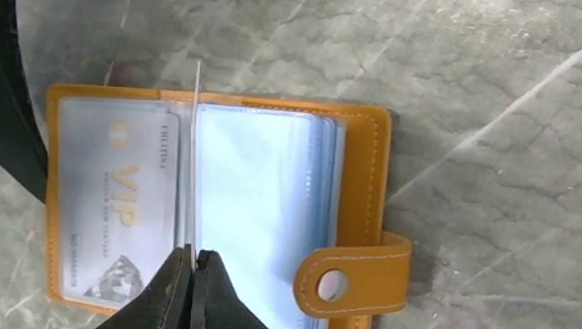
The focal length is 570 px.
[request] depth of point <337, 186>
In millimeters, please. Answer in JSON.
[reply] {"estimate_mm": 193}
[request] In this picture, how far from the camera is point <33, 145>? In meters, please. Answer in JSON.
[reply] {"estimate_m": 0.251}
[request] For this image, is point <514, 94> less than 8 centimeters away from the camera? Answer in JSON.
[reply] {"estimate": false}
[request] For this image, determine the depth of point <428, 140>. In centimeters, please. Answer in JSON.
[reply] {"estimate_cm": 18.6}
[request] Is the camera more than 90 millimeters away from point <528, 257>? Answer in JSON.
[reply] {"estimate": true}
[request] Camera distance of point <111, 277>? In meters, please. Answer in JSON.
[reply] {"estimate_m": 0.245}
